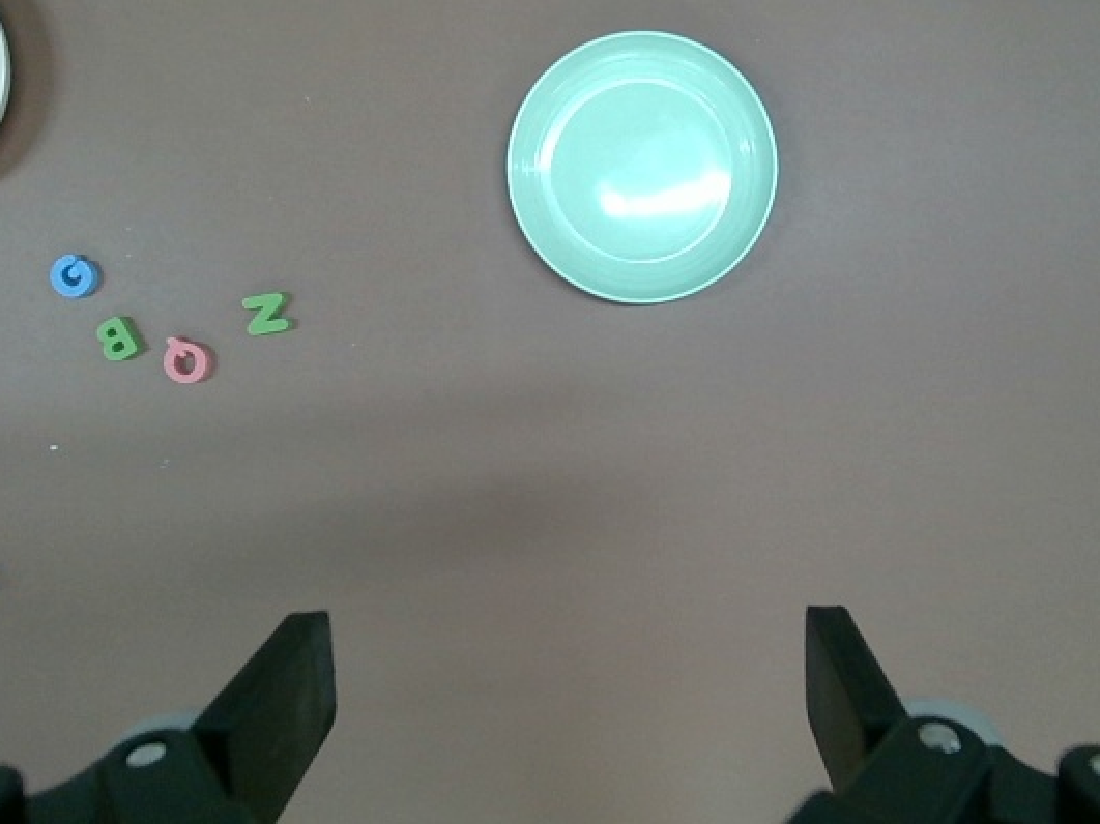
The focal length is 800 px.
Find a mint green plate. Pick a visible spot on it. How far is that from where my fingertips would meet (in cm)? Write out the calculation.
Where the fingertips would meet: pixel (569, 622), depth ≈ 16.4 cm
Mint green plate: pixel (643, 156), depth ≈ 60.5 cm
Ahead = object depth - fingertip depth = 60.5 - 16.4 = 44.1 cm
Right of the fingertips ≈ 2.7 cm
Down from the fingertips ≈ -19.1 cm
Distance = sqrt(ahead^2 + right^2 + down^2) = sqrt(44.1^2 + 2.7^2 + (-19.1)^2) = 48.1 cm
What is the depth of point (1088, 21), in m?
0.605
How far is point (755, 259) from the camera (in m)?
0.614
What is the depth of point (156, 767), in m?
0.101
